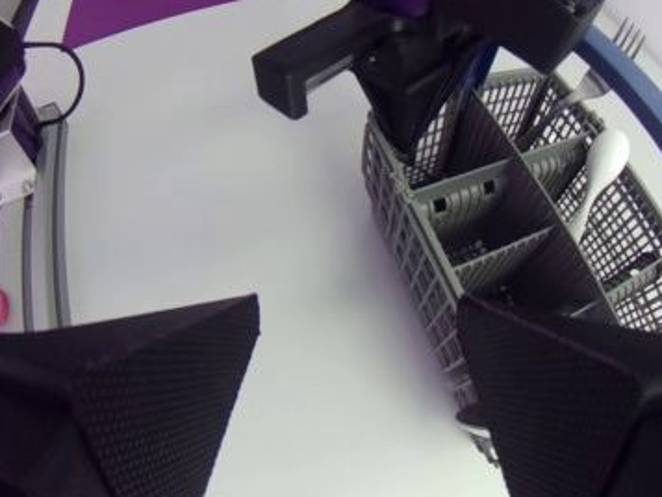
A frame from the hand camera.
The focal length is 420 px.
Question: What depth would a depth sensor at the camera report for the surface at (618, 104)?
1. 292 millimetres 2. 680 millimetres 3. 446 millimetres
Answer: 3

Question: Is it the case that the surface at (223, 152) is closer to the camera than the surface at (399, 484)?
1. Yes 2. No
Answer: 2

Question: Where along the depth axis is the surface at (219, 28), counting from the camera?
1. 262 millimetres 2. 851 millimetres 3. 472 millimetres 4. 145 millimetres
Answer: 3

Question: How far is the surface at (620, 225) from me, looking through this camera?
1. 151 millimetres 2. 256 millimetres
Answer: 2

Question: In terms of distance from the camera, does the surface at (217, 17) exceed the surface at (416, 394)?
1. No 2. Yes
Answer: 2

